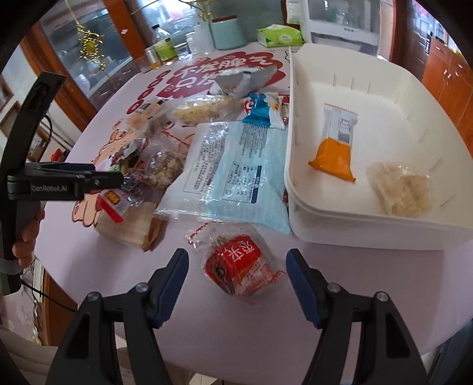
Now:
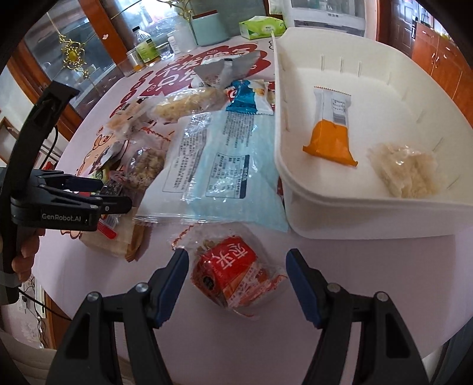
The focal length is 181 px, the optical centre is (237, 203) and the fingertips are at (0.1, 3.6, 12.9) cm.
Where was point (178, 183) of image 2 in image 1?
[197, 185]
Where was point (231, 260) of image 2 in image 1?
[240, 254]
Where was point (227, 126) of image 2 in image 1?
[243, 137]
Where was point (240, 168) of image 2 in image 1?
[253, 177]
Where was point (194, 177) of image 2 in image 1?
[212, 182]
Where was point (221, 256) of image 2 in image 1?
[233, 250]
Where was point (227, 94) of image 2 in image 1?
[243, 104]
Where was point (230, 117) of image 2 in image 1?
[246, 128]
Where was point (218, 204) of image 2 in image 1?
[232, 207]
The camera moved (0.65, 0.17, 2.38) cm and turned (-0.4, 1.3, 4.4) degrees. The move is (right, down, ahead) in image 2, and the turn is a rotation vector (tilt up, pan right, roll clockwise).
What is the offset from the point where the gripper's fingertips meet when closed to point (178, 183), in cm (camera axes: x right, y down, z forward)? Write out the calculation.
Match in image 1: (197, 185)
Lens distortion: too large to triangulate
Depth ≈ 14.4 cm
Right of the camera ≈ -4.9 cm
Down from the camera ≈ -1.6 cm
From the fingertips = (right, down, depth) − fingertips = (-4.9, -1.6, 14.4) − (0.1, 3.6, 12.9) = (-5.0, -5.2, 1.5) cm
If I closed now, would that point be between the fingertips? no
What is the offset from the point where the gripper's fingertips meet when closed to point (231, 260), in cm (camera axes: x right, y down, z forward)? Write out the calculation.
Match in image 1: (240, 254)
Lens distortion: small
With the camera's turn undone = (240, 254) rotated by (0.4, -1.3, -4.4) degrees = (240, 252)
Disparity in x = 240 − 231 = 9 px, too small to triangulate
Depth ≈ 11.5 cm
Right of the camera = (x − centre x) × depth / focal length = (231 − 237) × 11.5 / 181 = -0.4 cm
Down from the camera = (y − centre y) × depth / focal length = (260 − 203) × 11.5 / 181 = 3.6 cm
From the fingertips = (right, down, depth) − fingertips = (-0.4, 3.6, 11.5) − (0.1, 3.6, 12.9) = (-0.5, 0.0, -1.4) cm
If I closed now, would that point be between the fingertips? yes
